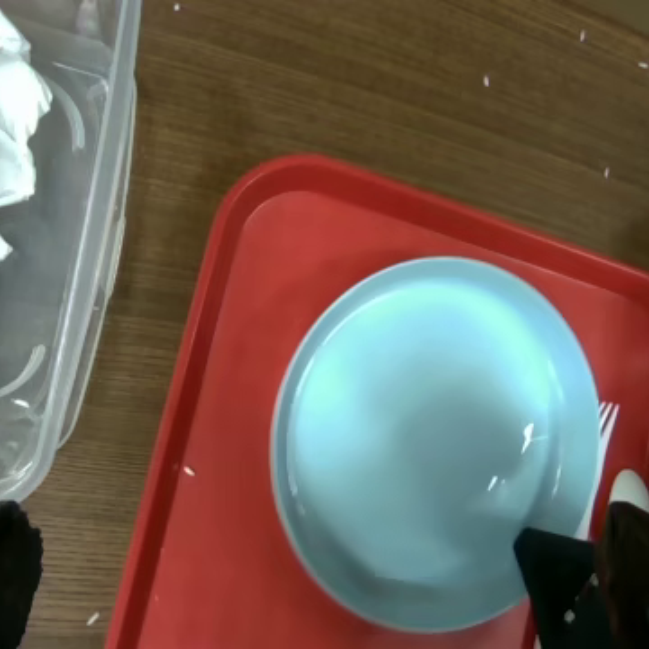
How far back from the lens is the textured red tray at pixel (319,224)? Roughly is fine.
about 30 cm
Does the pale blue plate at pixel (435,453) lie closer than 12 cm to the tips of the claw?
no
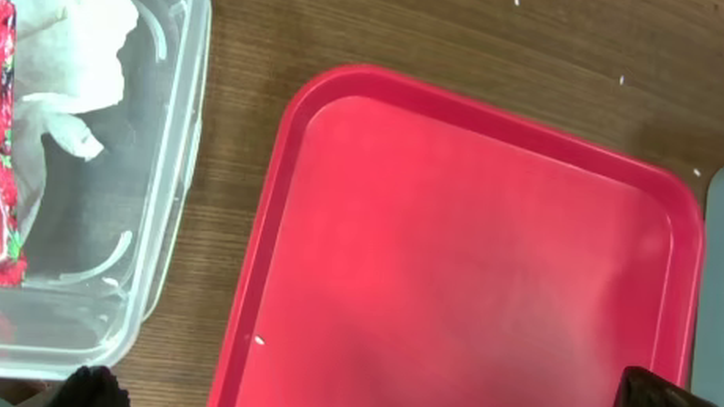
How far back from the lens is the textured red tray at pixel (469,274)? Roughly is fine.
about 31 cm
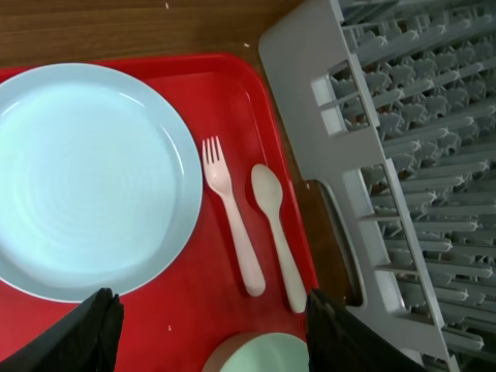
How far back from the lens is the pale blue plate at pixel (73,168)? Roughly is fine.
about 27 cm
